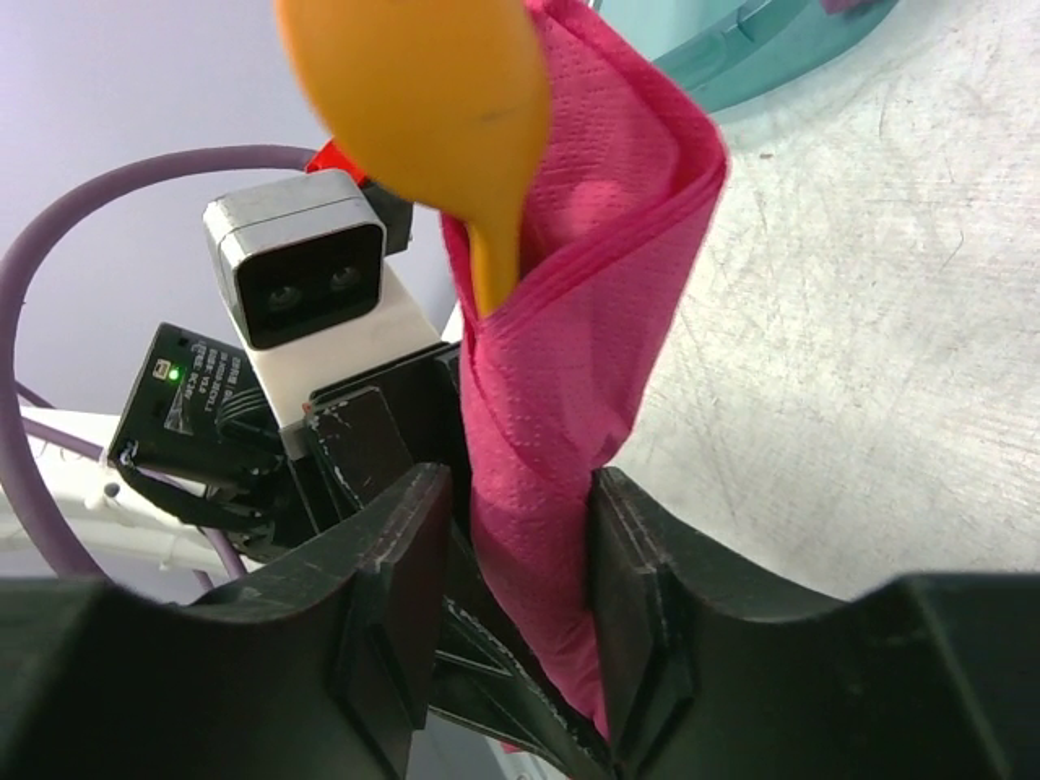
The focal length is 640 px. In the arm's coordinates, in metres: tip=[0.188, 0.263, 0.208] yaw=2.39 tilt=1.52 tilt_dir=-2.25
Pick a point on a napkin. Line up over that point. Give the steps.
Napkin: pixel (623, 199)
Spot straight below the gripper: (953, 612)
Gap right in the image ≈ 0.068 m (as if seen from straight overhead; perspective puts the point's pixel left of the landing spot)
Gap up in the image ≈ 0.008 m
Image right, in the arm's axes = (cos(yaw), sin(yaw)) = (cos(2.39), sin(2.39)) = (-0.731, 0.683)
Image up, in the arm's axes = (-sin(yaw), cos(yaw)) = (-0.683, -0.731)
Move = gap right × image right + gap up × image up = 0.068 × (-0.731, 0.683) + 0.008 × (-0.683, -0.731) = (-0.055, 0.041) m
Goal = tip + move = (0.188, 0.263) + (-0.055, 0.041) = (0.133, 0.304) m
Length of the move = √((-0.055)² + 0.041²) = 0.069 m
Lined up to begin with (within 0.02 m)? 0.069 ≥ 0.02, so no
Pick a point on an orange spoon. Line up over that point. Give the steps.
Orange spoon: pixel (428, 88)
Spot straight below the gripper: (953, 612)
Gap right in the image ≈ 0.072 m (as if seen from straight overhead; perspective puts the point's pixel left of the landing spot)
Gap up in the image ≈ -0.001 m
Image right, in the arm's axes = (cos(yaw), sin(yaw)) = (cos(2.39), sin(2.39)) = (-0.731, 0.683)
Image up, in the arm's axes = (-sin(yaw), cos(yaw)) = (-0.683, -0.731)
Move = gap right × image right + gap up × image up = 0.072 × (-0.731, 0.683) + (-0.001) × (-0.683, -0.731) = (-0.052, 0.050) m
Goal = tip + move = (0.188, 0.263) + (-0.052, 0.050) = (0.136, 0.313) m
Length of the move = √((-0.052)² + 0.050²) = 0.072 m
Lined up to begin with (within 0.02 m)? 0.072 ≥ 0.02, so no
